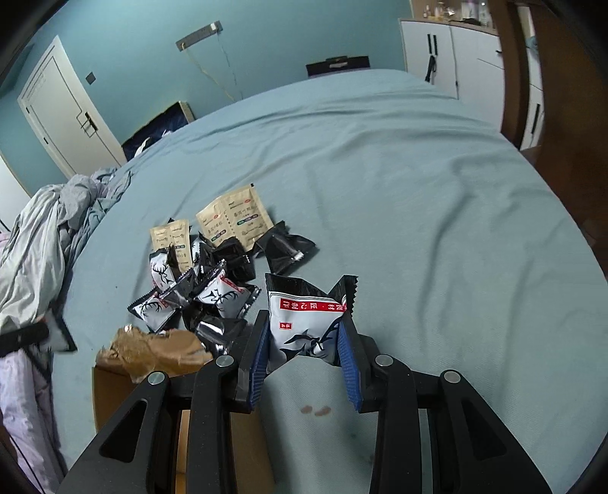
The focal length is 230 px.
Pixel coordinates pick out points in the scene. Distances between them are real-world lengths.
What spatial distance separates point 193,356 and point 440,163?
383 millimetres

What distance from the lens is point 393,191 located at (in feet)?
0.913

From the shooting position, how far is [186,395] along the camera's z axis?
0.062 meters

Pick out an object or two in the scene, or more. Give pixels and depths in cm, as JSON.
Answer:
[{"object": "white deer-print packet", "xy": [306, 323], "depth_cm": 10.0}]

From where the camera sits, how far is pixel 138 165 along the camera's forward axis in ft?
2.175

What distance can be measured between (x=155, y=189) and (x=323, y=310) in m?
0.559

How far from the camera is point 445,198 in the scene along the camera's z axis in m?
0.250

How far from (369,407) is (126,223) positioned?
0.593 meters

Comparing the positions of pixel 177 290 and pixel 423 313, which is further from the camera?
pixel 177 290

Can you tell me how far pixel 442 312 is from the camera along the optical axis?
185mm

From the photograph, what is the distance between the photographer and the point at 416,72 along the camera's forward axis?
42.16 inches

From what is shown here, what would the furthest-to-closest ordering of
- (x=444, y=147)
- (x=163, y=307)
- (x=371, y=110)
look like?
1. (x=371, y=110)
2. (x=444, y=147)
3. (x=163, y=307)

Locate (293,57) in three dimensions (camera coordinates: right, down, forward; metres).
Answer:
(-0.065, -1.319, 1.118)

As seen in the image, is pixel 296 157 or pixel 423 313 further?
pixel 296 157

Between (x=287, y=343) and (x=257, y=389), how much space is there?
29mm

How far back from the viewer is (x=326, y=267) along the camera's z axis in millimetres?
245

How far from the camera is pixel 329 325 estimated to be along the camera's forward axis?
10.2 centimetres

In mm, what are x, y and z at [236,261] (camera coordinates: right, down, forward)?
(-76, 3, 260)
